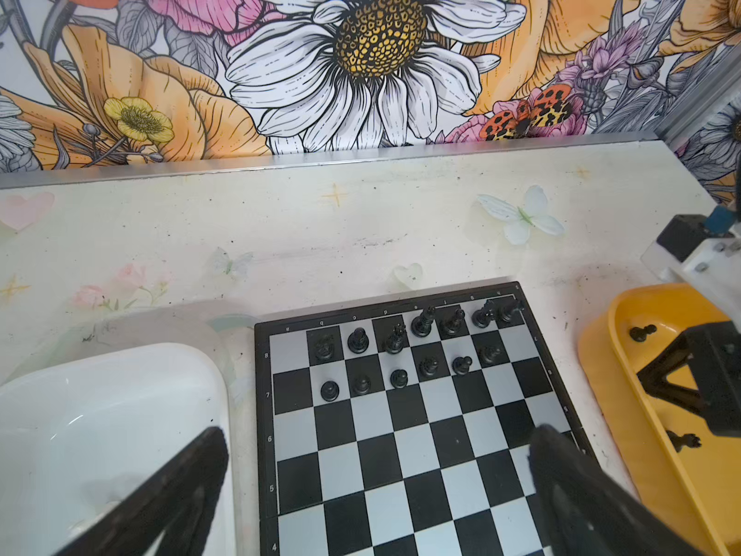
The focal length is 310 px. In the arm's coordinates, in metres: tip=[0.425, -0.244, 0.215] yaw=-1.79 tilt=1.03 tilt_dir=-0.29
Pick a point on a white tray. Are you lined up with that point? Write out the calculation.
White tray: pixel (91, 434)
Spot straight below the gripper: (350, 467)
Gap right in the picture ≈ -0.206 m
Gap up in the picture ≈ 0.022 m
Picture right, in the arm's axes = (cos(yaw), sin(yaw)) = (cos(-1.79), sin(-1.79)) = (-0.217, -0.976)
Picture up, in the arm's axes = (-sin(yaw), cos(yaw)) = (0.976, -0.217)
Move = gap right * picture right + gap up * picture up = -0.206 * (-0.217, -0.976) + 0.022 * (0.976, -0.217) = (0.066, 0.196) m
Target = tip + move = (0.425, -0.244) + (0.066, 0.196) = (0.491, -0.048) m
Length of the move = sqrt(0.066^2 + 0.196^2) = 0.207 m
Lined up (within 0.02 m)? 0.207 >= 0.02, so no
